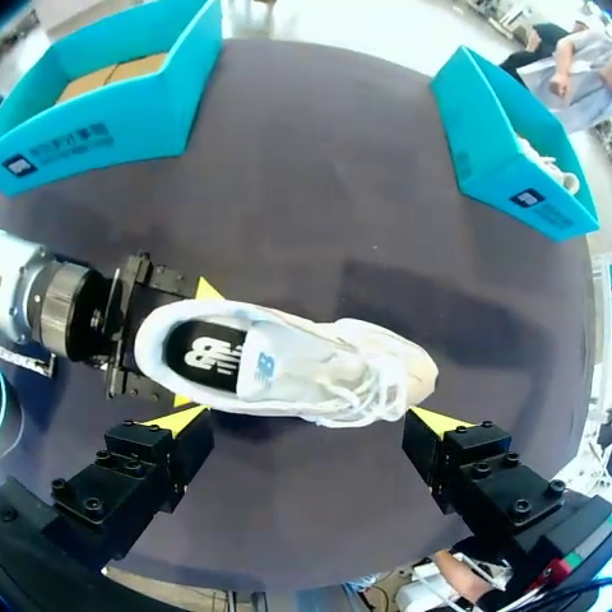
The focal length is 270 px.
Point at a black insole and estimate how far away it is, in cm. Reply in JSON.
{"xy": [203, 351], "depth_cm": 22.9}
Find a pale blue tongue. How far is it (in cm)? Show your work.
Pixel: (284, 360)
Edges: (240, 358), (360, 376)
Size in pixels = √((360 − 240)² + (376 − 358)²) = 121 px
Actual size ≈ 9.4 cm
Depth = focal length × actual size / size in pixels = 270 × 9.4 / 121 = 21.0 cm
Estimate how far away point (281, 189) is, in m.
0.293
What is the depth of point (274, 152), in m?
0.294
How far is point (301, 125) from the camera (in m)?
0.303
